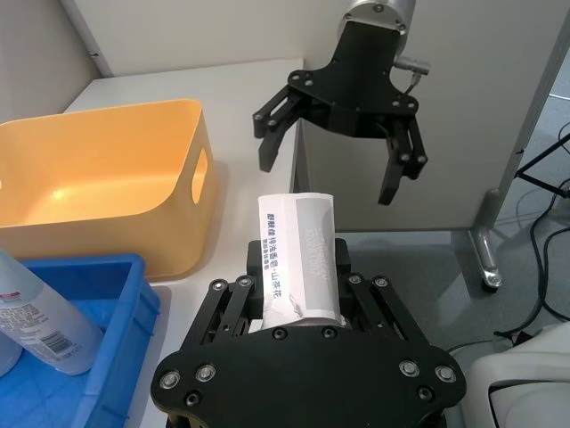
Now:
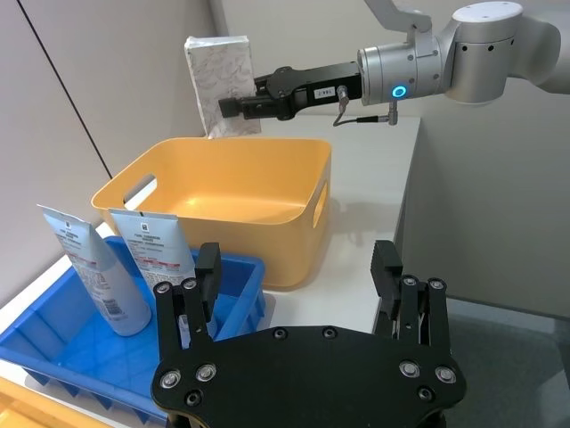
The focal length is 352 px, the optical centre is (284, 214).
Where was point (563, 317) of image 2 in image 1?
[458, 228]
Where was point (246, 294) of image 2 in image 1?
[126, 297]
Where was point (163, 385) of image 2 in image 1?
on the gripper
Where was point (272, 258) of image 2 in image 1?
[153, 247]
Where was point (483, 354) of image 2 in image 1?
[397, 276]
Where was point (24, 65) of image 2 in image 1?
out of view
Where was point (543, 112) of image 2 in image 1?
[416, 40]
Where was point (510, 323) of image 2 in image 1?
[416, 242]
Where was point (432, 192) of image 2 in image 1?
[328, 134]
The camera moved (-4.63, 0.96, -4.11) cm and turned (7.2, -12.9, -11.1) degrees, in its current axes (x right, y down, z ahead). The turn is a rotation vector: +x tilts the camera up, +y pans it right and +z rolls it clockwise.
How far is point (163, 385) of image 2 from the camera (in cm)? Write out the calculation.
In image 1: it moves with the camera, so can't triangulate
Depth ~ 10.6 cm
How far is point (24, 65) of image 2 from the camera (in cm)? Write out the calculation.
In image 1: out of view, so can't triangulate
Depth ~ 44.0 cm
